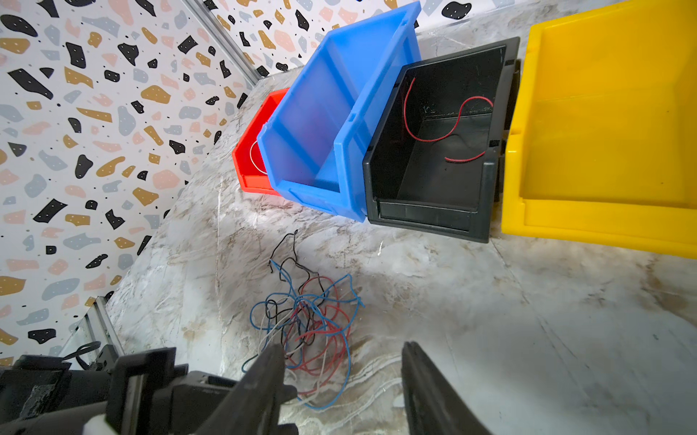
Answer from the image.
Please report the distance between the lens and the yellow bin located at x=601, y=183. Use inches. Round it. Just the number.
8
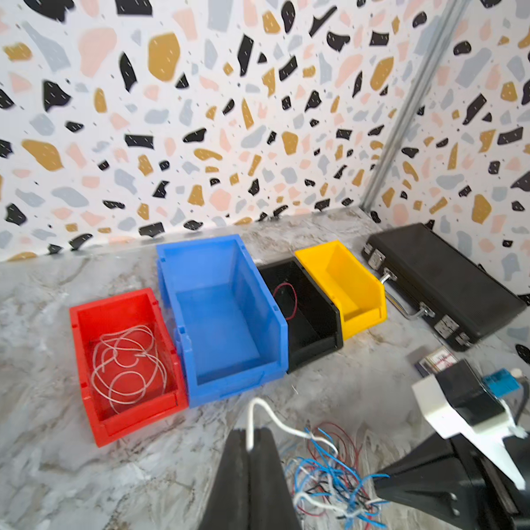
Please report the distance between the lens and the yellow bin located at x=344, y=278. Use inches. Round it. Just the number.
25
